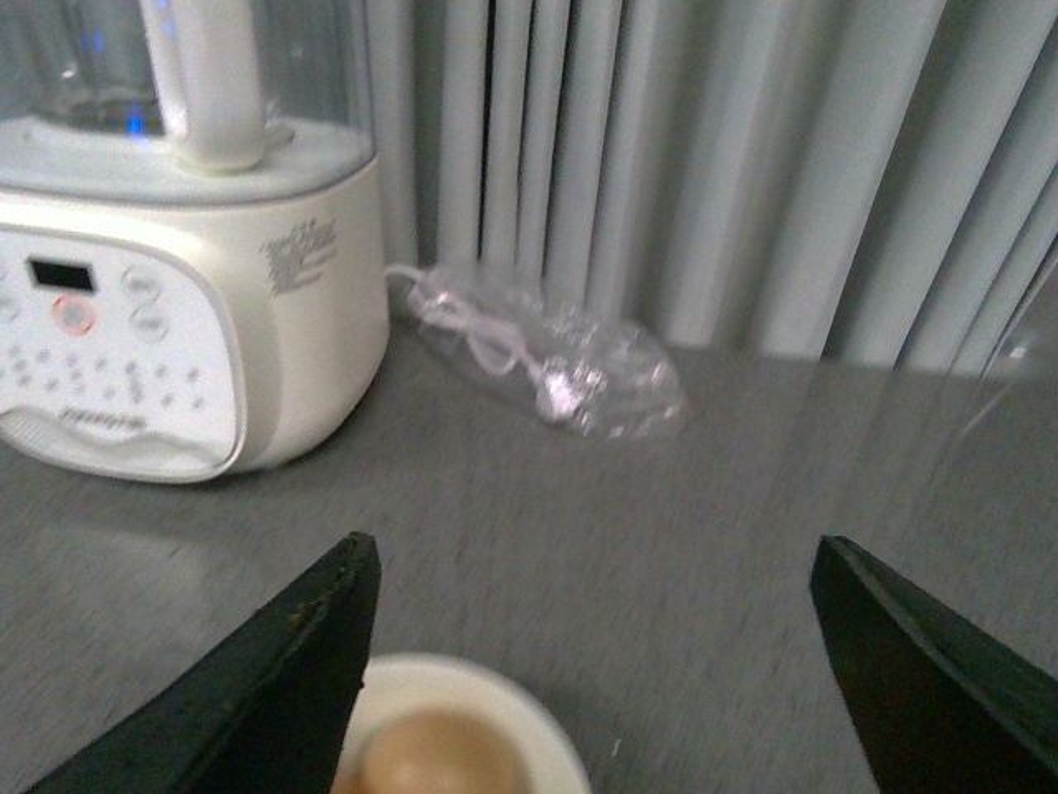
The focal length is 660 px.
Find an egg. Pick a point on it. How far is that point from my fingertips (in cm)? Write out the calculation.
Where the fingertips would meet: at (582, 553), depth ≈ 10.0 cm
Egg: at (427, 751), depth ≈ 21.5 cm
Ahead = object depth − fingertip depth = 21.5 − 10.0 = 11.5 cm
Right of the fingertips ≈ -4.2 cm
Down from the fingertips ≈ 9.2 cm
Total distance = √(ahead² + right² + down²) = √(11.5² + (-4.2)² + 9.2²) = 15.3 cm
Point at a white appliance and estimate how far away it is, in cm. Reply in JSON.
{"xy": [195, 326], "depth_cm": 30.6}
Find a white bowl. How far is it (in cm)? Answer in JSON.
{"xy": [402, 682], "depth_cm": 23.6}
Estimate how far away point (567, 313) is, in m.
0.503
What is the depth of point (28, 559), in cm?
32.7
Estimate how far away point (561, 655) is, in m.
0.307
